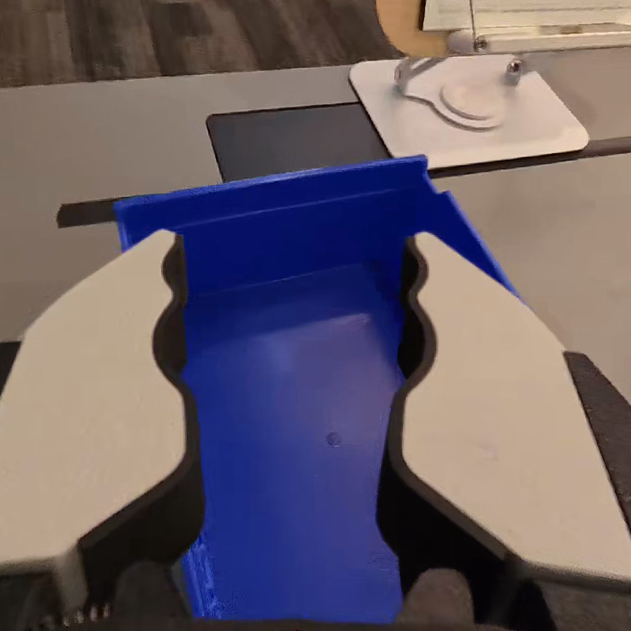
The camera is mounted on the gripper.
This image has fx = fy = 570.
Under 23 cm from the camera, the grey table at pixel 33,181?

No.

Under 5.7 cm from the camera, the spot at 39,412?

No.

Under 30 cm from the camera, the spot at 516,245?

No.

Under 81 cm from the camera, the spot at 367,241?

Yes.

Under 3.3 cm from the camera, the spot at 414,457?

No.

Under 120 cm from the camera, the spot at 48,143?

Yes.

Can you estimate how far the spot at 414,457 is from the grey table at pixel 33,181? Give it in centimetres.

47.1 cm.

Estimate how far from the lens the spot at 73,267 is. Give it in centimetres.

41.9 cm.

